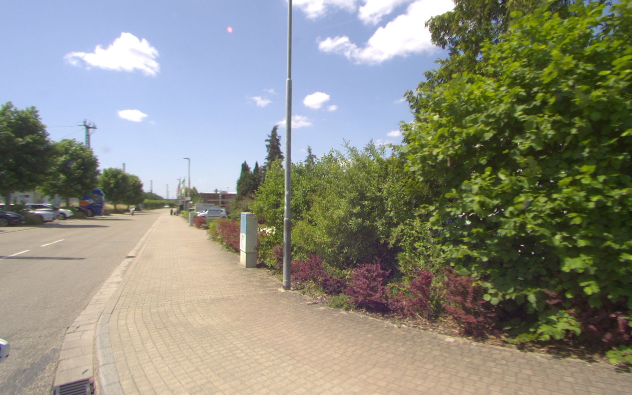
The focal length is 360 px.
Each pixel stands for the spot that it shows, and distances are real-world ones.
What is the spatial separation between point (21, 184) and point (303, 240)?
2794 centimetres

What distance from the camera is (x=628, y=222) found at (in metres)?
3.22

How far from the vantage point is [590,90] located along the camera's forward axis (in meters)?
3.33

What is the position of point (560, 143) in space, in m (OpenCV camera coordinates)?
(2.41, -0.51, 3.47)

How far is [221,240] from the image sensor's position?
574 inches

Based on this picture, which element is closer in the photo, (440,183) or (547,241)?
(547,241)

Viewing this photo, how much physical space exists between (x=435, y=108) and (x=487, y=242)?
164 centimetres

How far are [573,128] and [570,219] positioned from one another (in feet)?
2.80

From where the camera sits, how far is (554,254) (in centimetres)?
356

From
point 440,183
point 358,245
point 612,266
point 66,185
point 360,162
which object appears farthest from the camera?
point 66,185

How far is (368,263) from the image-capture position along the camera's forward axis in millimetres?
6238

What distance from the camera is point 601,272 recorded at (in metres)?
3.24

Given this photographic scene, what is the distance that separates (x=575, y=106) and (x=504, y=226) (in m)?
1.42

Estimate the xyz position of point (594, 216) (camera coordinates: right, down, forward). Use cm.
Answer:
(261, 17, 329)

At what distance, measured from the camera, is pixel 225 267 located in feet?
30.6

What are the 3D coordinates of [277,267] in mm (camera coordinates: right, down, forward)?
(-879, 1573, 8382)

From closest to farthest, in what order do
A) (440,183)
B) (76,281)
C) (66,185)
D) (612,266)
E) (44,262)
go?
(612,266) → (440,183) → (76,281) → (44,262) → (66,185)

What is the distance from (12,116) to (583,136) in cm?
3390

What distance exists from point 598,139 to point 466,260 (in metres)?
1.79

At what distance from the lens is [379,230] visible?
5931 millimetres

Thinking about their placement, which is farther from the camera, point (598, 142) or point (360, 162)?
point (360, 162)

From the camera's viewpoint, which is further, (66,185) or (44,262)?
(66,185)

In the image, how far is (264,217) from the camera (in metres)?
8.64
